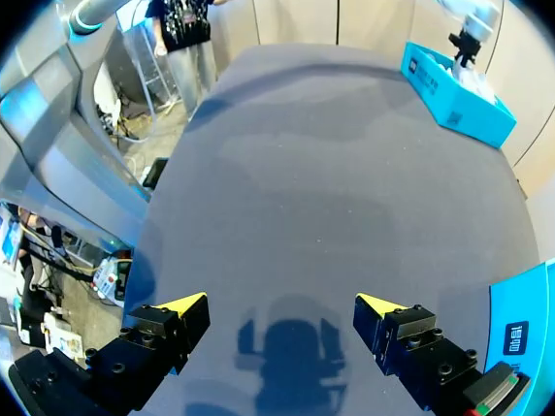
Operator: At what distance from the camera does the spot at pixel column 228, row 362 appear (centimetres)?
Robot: 20.5 centimeters
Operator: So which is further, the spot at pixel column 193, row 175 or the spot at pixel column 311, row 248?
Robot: The spot at pixel column 193, row 175
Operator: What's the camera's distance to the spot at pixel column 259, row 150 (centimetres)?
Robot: 36.8 centimeters
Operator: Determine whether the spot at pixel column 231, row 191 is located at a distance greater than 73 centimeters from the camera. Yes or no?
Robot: No
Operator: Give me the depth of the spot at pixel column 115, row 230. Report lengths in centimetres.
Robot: 54.4 centimeters
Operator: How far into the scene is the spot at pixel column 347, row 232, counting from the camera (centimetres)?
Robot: 27.6 centimeters
